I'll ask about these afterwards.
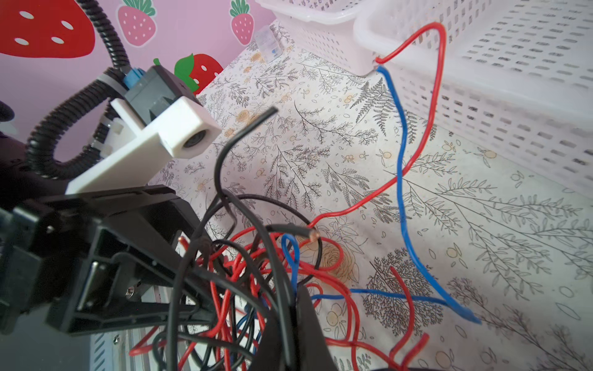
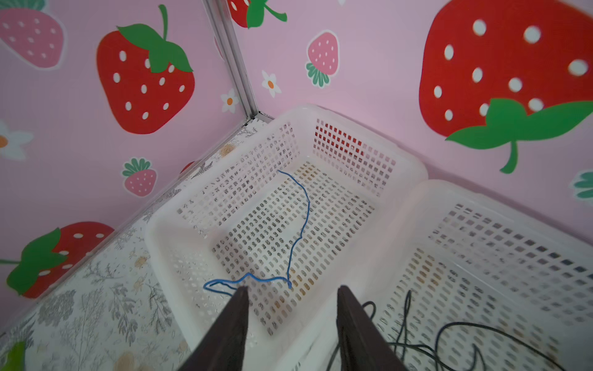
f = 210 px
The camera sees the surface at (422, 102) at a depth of thirty-one centimetres.
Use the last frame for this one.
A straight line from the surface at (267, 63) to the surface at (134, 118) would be twenty-nine centimetres long.
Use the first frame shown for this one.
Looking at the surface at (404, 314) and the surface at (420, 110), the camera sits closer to the surface at (404, 314).
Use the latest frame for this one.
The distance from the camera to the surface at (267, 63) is forty-six centimetres.
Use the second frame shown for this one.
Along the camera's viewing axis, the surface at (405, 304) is twenty-eight centimetres out.
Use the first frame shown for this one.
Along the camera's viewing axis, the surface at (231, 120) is forty centimetres out.
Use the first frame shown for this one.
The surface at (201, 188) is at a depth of thirty-four centimetres.
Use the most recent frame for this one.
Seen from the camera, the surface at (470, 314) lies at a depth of twenty-seven centimetres.
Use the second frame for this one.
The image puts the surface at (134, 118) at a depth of forty-one centimetres.
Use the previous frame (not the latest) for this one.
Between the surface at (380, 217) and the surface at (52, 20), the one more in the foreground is the surface at (380, 217).
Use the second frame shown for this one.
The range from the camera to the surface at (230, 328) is seven centimetres.
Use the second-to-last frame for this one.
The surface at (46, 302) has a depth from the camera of eleven centimetres.
